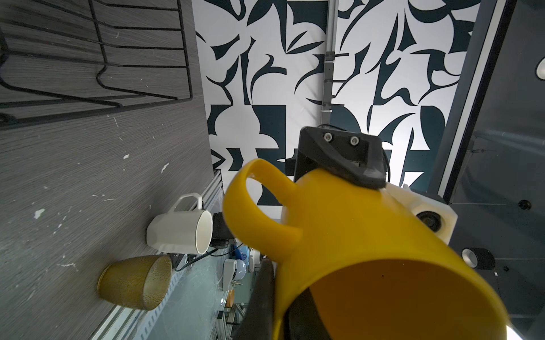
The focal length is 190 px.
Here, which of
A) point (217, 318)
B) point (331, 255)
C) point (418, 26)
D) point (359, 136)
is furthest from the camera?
point (217, 318)

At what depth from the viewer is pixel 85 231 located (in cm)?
26.9

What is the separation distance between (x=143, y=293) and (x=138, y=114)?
0.944 feet

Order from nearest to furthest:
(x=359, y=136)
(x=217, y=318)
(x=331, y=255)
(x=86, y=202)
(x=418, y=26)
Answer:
1. (x=331, y=255)
2. (x=359, y=136)
3. (x=86, y=202)
4. (x=418, y=26)
5. (x=217, y=318)

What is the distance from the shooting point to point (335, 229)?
6.9 centimetres

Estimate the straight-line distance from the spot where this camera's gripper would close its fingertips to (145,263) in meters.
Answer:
0.302

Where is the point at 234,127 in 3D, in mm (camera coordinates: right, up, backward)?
(-180, 133, -765)

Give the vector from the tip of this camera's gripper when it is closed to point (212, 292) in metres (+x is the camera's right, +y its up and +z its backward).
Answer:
(-0.264, -0.431, -0.658)

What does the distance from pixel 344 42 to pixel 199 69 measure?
19.74 inches

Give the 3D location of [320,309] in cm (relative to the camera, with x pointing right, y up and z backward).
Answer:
(2.2, -7.5, -10.3)

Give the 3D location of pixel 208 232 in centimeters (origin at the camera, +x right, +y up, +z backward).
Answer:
(-16.3, -15.1, -43.5)

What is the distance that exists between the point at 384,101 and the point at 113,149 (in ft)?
2.659

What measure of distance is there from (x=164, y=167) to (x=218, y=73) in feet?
1.342

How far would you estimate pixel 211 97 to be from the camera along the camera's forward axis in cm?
72.9

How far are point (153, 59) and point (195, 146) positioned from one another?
0.251 meters

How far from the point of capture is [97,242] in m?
0.286

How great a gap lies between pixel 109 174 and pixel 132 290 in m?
0.170

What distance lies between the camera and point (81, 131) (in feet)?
0.858

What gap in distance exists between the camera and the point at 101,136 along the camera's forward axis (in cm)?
29.2

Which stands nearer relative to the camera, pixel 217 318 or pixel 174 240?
pixel 174 240

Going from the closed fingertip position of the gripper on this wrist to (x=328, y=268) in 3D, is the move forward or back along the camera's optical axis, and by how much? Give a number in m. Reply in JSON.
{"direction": "back", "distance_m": 0.036}

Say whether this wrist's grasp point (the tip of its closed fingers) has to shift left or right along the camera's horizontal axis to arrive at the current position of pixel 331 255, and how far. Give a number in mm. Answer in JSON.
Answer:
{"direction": "right", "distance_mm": 17}

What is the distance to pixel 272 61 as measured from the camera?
0.685 metres

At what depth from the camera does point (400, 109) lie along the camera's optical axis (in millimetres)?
731

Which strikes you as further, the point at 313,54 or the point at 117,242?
the point at 313,54

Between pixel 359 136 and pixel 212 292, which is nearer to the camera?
pixel 359 136

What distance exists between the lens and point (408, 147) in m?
0.778
